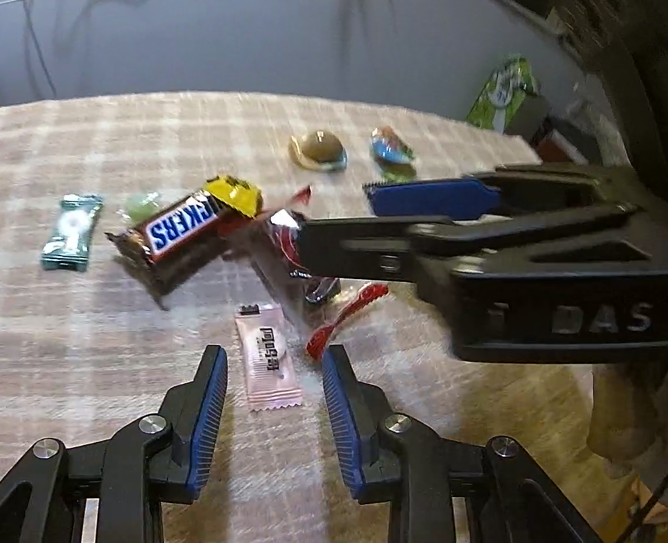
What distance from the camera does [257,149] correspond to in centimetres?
23.2

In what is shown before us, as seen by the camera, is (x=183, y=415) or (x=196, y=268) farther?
(x=196, y=268)

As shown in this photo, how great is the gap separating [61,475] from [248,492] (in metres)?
0.081

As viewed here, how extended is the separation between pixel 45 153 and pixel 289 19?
0.566m

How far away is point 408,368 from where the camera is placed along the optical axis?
0.568 ft

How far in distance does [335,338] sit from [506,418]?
0.357ft

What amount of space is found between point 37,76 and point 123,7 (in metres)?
0.221

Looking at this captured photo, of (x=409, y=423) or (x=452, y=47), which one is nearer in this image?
(x=409, y=423)

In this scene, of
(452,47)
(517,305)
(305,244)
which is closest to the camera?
(517,305)

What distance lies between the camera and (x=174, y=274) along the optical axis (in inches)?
6.26

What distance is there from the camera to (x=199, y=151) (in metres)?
0.214

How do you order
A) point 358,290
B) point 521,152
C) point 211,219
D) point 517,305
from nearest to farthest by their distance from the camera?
point 517,305 → point 211,219 → point 358,290 → point 521,152

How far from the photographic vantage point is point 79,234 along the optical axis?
146 mm

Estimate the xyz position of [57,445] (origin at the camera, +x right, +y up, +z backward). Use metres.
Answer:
(-0.059, -0.040, -0.055)

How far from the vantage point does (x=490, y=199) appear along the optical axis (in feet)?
0.467

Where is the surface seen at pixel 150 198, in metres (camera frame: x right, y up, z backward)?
(-0.101, 0.040, -0.178)

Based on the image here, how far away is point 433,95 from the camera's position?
2.660 feet

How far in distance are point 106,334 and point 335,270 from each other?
101mm

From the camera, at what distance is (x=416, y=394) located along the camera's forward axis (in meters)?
0.166

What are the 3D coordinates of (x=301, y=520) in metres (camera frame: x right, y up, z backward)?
(-0.008, -0.096, -0.115)

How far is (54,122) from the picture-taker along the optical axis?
186mm

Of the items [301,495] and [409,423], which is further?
[301,495]

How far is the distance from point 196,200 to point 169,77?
580 millimetres
